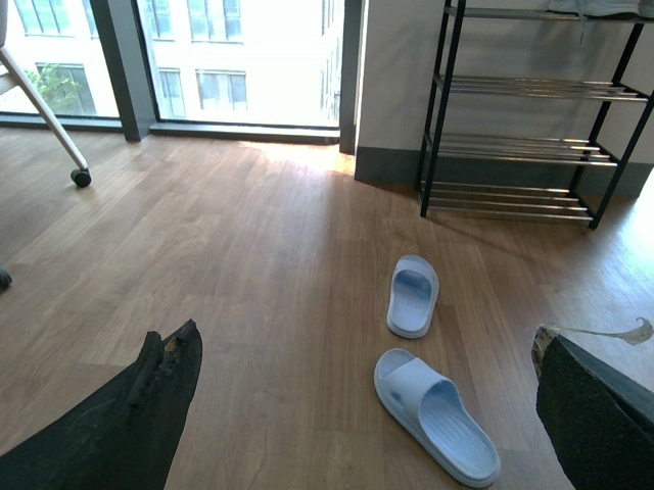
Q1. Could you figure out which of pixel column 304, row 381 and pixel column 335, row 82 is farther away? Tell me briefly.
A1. It would be pixel column 335, row 82.

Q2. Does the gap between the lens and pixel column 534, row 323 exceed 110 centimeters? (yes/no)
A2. No

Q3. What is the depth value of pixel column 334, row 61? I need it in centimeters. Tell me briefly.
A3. I'd say 165.0 centimeters.

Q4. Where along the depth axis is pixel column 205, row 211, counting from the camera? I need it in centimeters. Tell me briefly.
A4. Somewhere near 118.1 centimeters.

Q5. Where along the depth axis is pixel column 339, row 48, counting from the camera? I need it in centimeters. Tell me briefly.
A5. It's about 162.3 centimeters away.

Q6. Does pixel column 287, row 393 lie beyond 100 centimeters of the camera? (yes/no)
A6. No

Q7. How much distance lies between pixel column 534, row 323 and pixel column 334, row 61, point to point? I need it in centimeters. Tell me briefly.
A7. ~129.8 centimeters

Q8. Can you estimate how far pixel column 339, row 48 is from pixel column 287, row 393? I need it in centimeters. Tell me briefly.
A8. That's roughly 141.8 centimeters.

